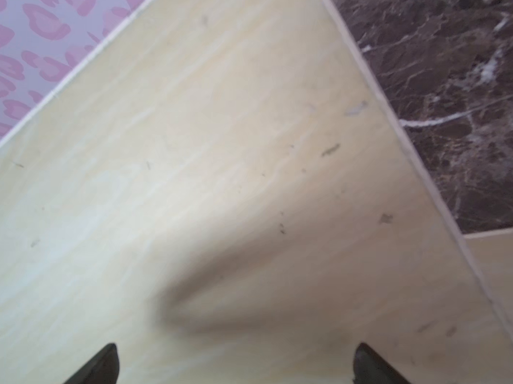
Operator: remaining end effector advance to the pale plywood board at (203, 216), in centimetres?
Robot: 2.2
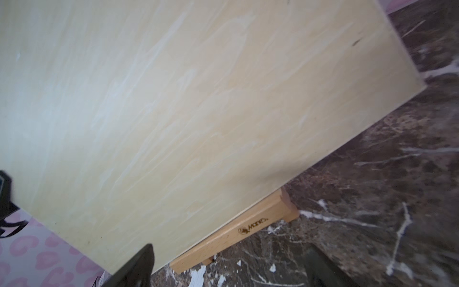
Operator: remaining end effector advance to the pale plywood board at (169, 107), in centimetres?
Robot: 8.4
